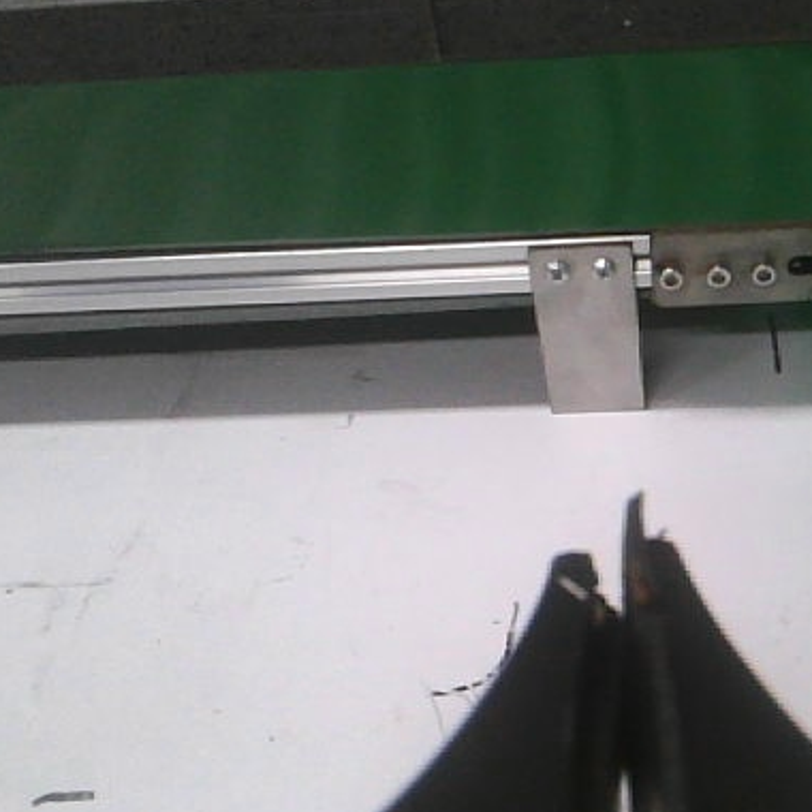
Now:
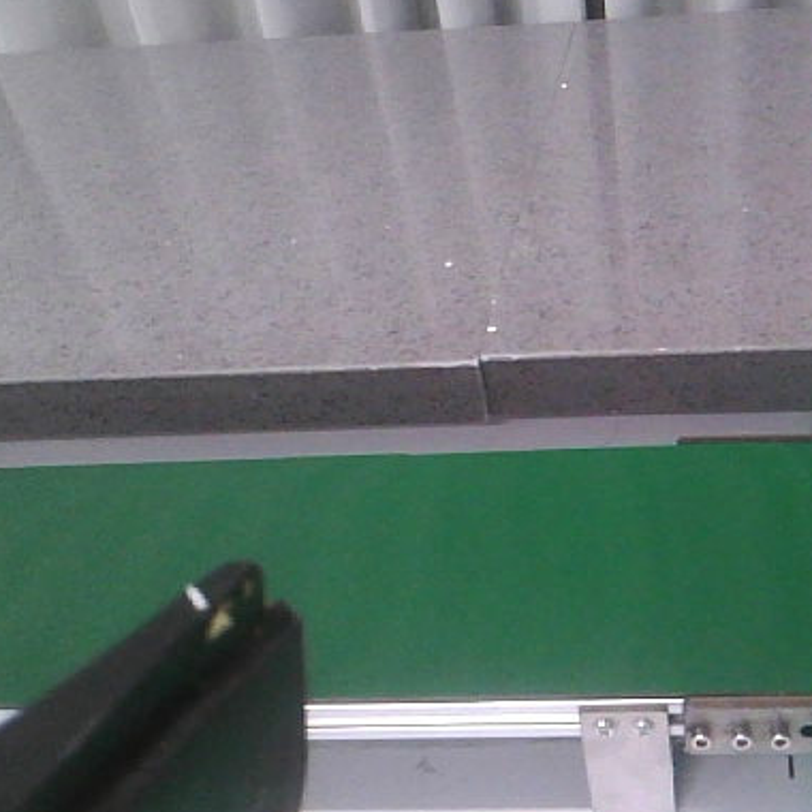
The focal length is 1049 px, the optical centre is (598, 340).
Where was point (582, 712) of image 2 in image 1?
[531, 253]
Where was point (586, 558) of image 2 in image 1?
[543, 137]
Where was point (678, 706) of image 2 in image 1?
[645, 243]
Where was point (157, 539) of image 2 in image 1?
[49, 139]
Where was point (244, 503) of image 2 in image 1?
[152, 109]
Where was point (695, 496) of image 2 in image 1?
[672, 88]
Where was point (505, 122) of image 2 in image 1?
out of view
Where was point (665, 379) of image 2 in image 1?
[641, 0]
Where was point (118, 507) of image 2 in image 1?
[9, 118]
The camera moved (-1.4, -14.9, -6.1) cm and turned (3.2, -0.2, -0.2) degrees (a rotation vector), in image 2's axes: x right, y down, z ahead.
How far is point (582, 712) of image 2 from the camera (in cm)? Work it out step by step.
Match in image 1: (531, 253)
Lens distortion: small
Without the rotation = (531, 253) rotated by (-3.2, 0.2, 0.2) degrees = (535, 312)
Parallax in y = 312 - 712 = -400 px
Pixels from centre = 312 - 340 = -28 px
Depth = (focal length * move down - pixels from centre * move ahead) / parallax = (1049 * (-14.9) - (-28) * (-6.1)) / (-400) = (-15630.1 - 170.8) / (-400) = -15800.9 / (-400) = 39.5 cm
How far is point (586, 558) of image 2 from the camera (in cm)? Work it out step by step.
Match in image 1: (543, 137)
Lens distortion: small
Without the rotation = (543, 137) rotated by (-3.2, 0.2, 0.2) degrees = (548, 197)
Parallax in y = 197 - 558 = -361 px
Pixels from centre = 197 - 340 = -143 px
Depth = (focal length * move down - pixels from centre * move ahead) / parallax = (1049 * (-14.9) - (-143) * (-6.1)) / (-361) = (-15630.1 - 872.3) / (-361) = -16502.4 / (-361) = 45.7 cm
